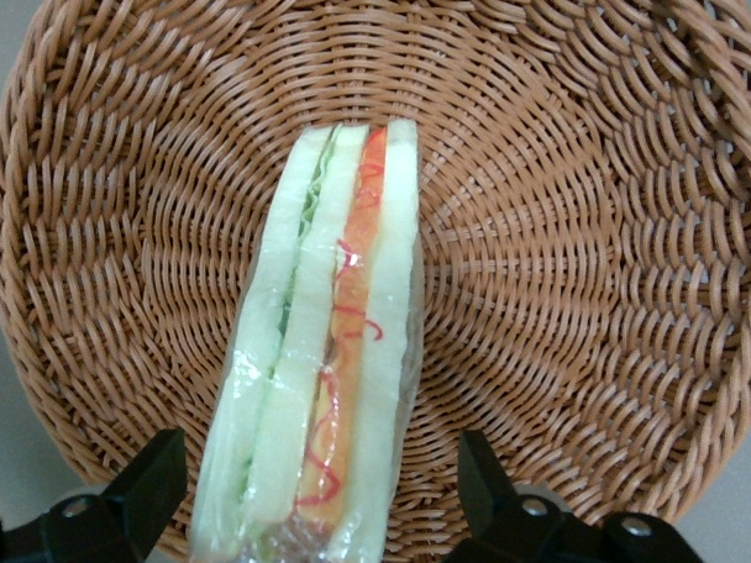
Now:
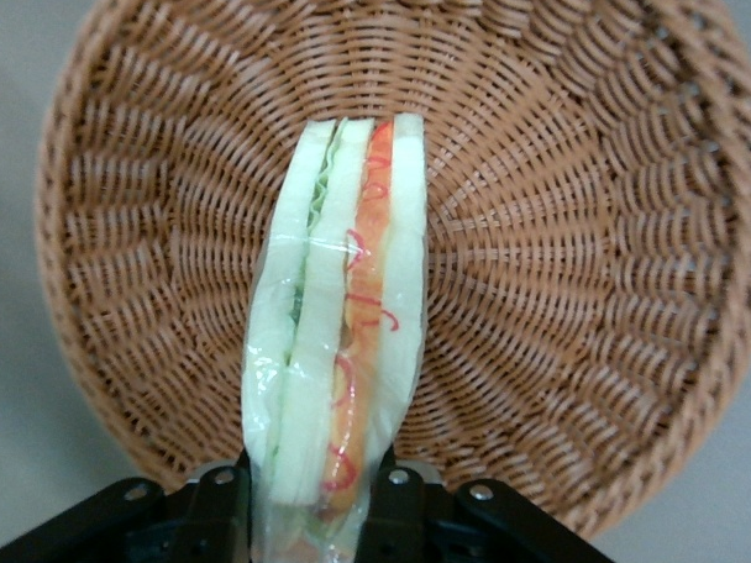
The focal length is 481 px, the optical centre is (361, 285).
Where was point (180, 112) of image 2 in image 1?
[149, 116]
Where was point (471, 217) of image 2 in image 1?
[466, 227]
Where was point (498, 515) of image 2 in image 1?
on the gripper
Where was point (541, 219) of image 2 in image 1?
[541, 227]
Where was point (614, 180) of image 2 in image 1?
[618, 185]
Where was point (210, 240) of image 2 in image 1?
[184, 253]
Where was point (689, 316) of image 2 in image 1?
[704, 331]
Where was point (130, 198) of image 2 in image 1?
[95, 209]
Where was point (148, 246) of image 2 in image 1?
[117, 261]
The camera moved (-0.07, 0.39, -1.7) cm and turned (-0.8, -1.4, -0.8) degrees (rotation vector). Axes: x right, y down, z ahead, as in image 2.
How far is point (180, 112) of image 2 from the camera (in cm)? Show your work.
In image 1: (149, 116)
Lens distortion: small
Without the rotation = (149, 116) rotated by (0.8, 1.4, 0.8) degrees = (164, 107)
Parallax in x = 164 - 180 = -16 px
Pixels from centre = 164 - 361 = -197 px
Depth = (focal length · move right - pixels from centre · move ahead) / parallax = (481 · (-0.07) - (-197) · (-1.7)) / (-16) = (-33.67 - 334.9) / (-16) = -368.57 / (-16) = 23.0 cm
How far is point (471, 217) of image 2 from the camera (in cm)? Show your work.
In image 1: (466, 227)
Lens distortion: small
Without the rotation = (466, 227) rotated by (0.8, 1.4, 0.8) degrees = (479, 221)
Parallax in x = 479 - 471 = 8 px, too small to triangulate
Depth by eye ≈ 21.9 cm
